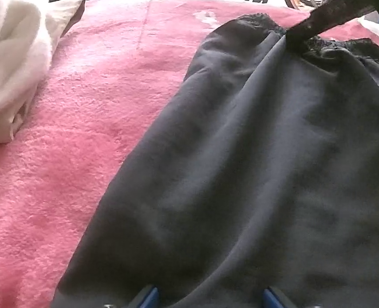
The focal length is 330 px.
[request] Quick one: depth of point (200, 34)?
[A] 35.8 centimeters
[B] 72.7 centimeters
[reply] [A]
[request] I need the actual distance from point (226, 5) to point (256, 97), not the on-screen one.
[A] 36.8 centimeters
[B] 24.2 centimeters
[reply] [B]
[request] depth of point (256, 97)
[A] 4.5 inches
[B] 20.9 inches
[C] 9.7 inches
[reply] [C]
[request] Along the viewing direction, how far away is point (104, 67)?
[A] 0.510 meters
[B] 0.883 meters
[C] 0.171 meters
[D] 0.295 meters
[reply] [D]
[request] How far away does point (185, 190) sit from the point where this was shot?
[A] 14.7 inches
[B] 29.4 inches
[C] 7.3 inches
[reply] [C]
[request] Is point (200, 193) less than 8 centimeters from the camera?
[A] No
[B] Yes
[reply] [A]
